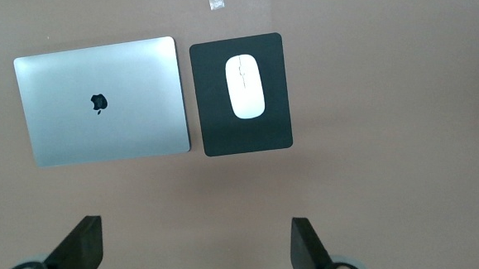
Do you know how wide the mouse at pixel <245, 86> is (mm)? about 59 millimetres
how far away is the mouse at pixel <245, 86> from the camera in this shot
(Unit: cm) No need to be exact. about 58 centimetres
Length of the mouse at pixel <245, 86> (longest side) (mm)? about 113 millimetres
